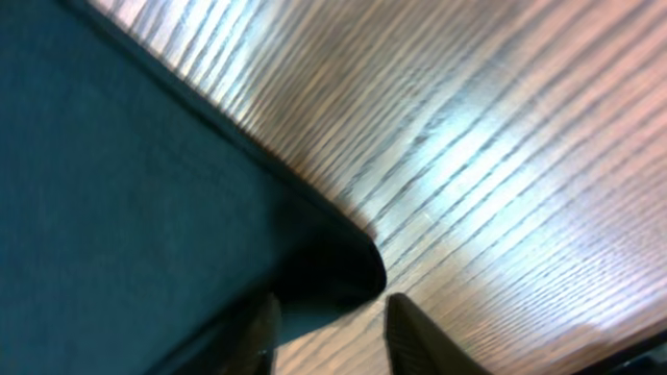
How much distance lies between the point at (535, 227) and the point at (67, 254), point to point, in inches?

About 8.5 in

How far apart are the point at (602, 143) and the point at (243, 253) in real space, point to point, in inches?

About 6.2 in

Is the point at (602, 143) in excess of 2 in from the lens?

Yes

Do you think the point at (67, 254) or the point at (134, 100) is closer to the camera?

The point at (134, 100)

